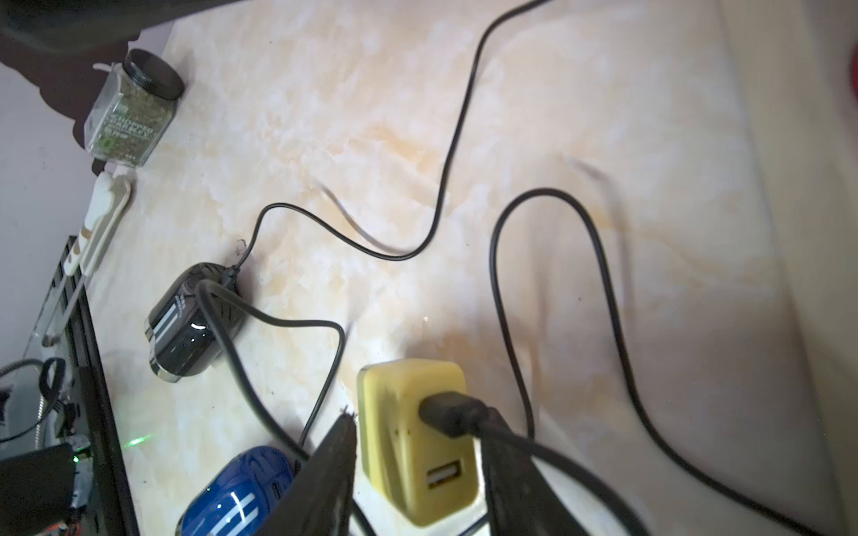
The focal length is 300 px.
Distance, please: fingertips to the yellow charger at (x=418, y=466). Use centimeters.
Around 0.9 centimeters to the yellow charger at (x=418, y=466).
